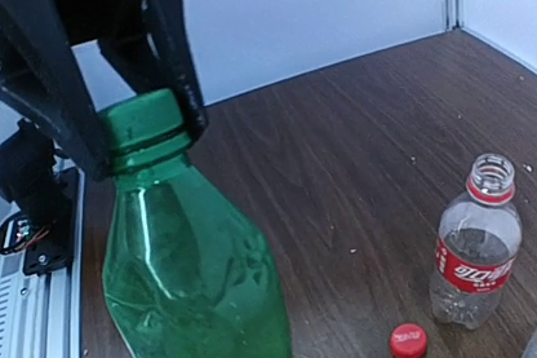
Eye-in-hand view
**Question:** Held up at the same distance, which would hide a smaller area of the wall behind it, the green translucent plastic bottle seen at (191, 279) or the green cap seen at (137, 122)?
**Answer:** the green cap

**Question:** If someone wrote a plus sign in front of their answer for the length of the green translucent plastic bottle seen at (191, 279) minus the length of the green cap seen at (137, 122), did they err?
**Answer:** no

**Question:** To blur out the green cap seen at (137, 122) for privacy, which half of the image can stay sharp, right or left?
**Answer:** right

**Question:** Using top-left origin pixel coordinates, which of the green cap seen at (137, 122) or the green translucent plastic bottle seen at (191, 279) has the maximum vertical coordinate?
**Answer:** the green translucent plastic bottle

